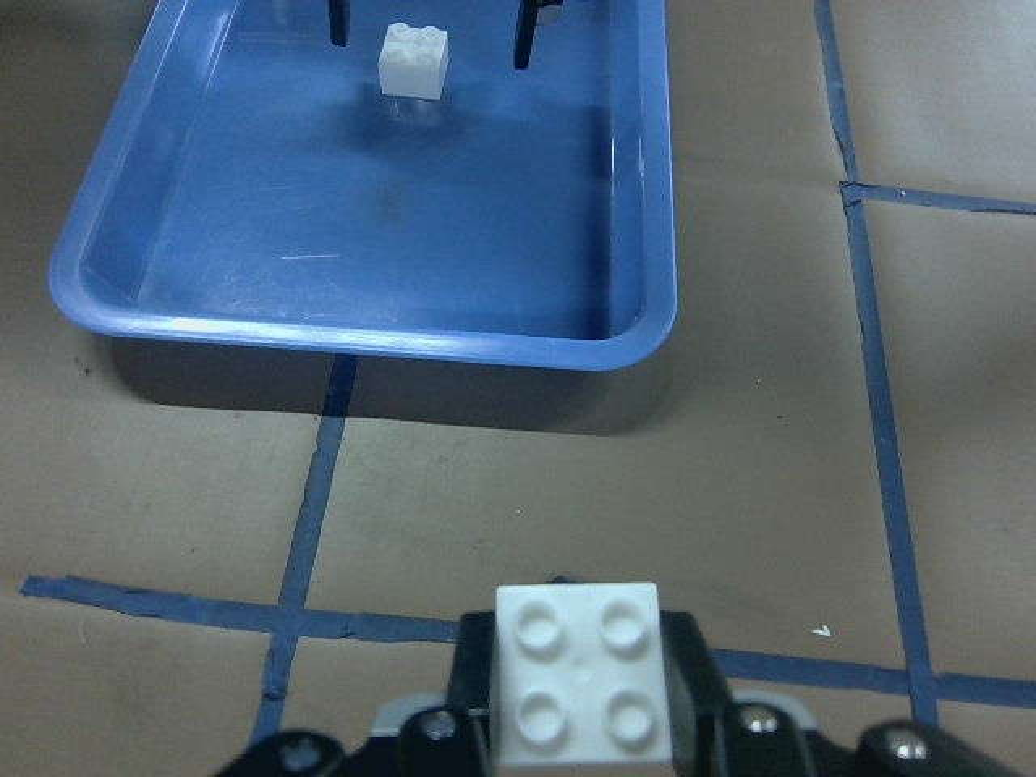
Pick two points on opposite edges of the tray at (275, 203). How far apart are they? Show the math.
True span ~ 26.2 cm
Opposite edges: (83, 184), (670, 184)
Span in pixels = 670 - 83 = 587 px
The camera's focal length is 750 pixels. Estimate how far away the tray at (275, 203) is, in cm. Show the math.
Depth = focal length * true span / span in pixels = 750 * 26.2 / 587 = 33.5 cm
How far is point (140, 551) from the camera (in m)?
0.291
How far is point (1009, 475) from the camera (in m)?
0.323
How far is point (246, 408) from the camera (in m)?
0.320
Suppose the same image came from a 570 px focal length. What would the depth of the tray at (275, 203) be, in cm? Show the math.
Depth = focal length * true span / span in pixels = 570 * 26.2 / 587 = 25.4 cm
